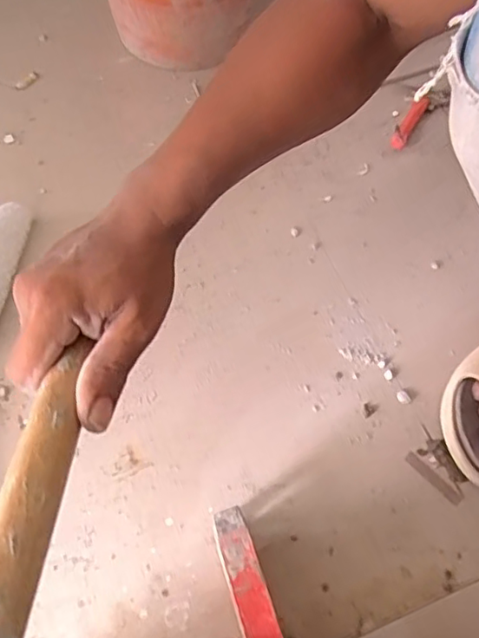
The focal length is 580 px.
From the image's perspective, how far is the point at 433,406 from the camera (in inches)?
21.11

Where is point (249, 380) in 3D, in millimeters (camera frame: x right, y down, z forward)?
(9, 56, 550)

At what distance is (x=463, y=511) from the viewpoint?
1.623ft

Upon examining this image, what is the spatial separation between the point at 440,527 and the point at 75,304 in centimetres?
36.0

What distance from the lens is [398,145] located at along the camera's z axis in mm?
687

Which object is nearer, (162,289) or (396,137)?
(162,289)

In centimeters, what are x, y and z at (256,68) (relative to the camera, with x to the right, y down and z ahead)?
(1.0, -15.2, 34.3)

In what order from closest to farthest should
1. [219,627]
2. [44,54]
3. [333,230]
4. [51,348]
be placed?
[51,348] → [219,627] → [333,230] → [44,54]

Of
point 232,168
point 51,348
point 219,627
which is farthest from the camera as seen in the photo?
point 219,627

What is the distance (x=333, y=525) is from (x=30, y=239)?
417mm

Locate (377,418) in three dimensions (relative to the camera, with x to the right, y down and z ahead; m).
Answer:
(0.124, 0.087, 0.531)

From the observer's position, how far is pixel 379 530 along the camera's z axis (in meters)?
0.489

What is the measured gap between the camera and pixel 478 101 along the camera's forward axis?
23.8cm

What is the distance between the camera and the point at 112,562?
472 millimetres

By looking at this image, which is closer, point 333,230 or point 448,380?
point 448,380

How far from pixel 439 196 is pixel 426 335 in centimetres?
19.4

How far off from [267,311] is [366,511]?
20.3 cm

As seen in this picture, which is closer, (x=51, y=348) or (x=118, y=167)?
(x=51, y=348)

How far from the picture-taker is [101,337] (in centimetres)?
31.1

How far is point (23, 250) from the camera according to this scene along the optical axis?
61.7 cm

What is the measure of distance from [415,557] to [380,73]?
37.2 centimetres

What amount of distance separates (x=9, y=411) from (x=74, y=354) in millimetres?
259

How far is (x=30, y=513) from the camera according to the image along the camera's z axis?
0.804ft
